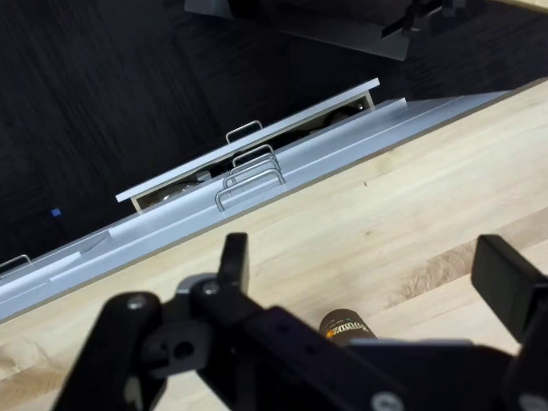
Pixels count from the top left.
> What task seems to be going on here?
Possibly opening or closing a drawer.
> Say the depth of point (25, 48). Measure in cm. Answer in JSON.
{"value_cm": 129.8}
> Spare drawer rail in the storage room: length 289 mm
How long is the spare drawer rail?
The spare drawer rail is 289 mm long.
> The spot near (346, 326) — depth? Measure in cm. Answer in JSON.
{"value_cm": 47.8}
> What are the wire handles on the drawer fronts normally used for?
They're for gripping to pull the drawers open and push them shut.
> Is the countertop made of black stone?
No, it's light wood.
